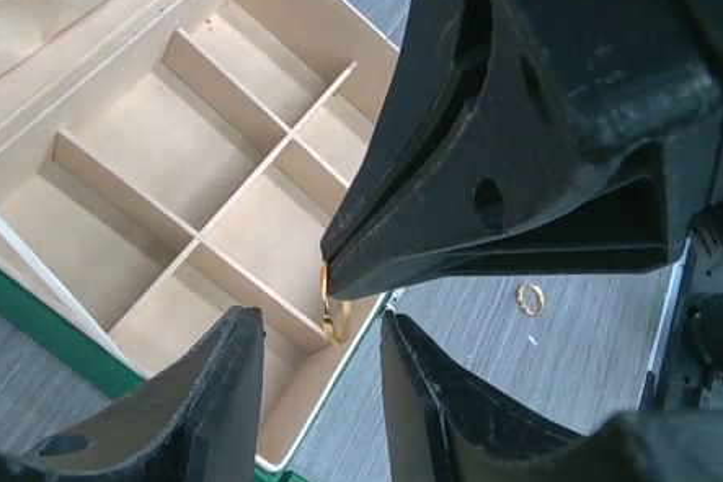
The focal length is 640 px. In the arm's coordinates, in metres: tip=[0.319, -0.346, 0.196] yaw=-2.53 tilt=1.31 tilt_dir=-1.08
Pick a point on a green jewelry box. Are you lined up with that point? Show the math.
Green jewelry box: at (146, 97)
Where the gripper would land if it went straight down: (320, 322)
Offset right in the picture ≈ -0.029 m
Offset up in the picture ≈ 0.164 m
Picture right, in the arm's axes = (cos(yaw), sin(yaw)) = (cos(-2.53), sin(-2.53)) = (-0.819, -0.574)
Picture up, in the arm's axes = (-sin(yaw), cos(yaw)) = (0.574, -0.819)
Move = offset right · picture right + offset up · picture up = -0.029 · (-0.819, -0.574) + 0.164 · (0.574, -0.819) = (0.118, -0.118) m
Goal = tip + move = (0.319, -0.346) + (0.118, -0.118) = (0.437, -0.464) m
Distance to move = √(0.118² + (-0.118)²) = 0.167 m
Lined up (within 0.02 m)? 0.167 ≥ 0.02, so no
